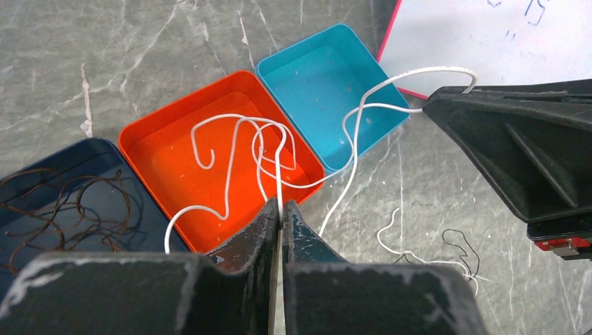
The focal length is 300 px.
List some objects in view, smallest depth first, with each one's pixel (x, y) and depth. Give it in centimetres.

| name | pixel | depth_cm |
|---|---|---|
| brown cord | [109, 232] | 34.0 |
| blue tray | [93, 157] | 34.5 |
| orange tray | [158, 146] | 38.1 |
| blue tray | [317, 80] | 48.7 |
| whiteboard | [504, 42] | 50.2 |

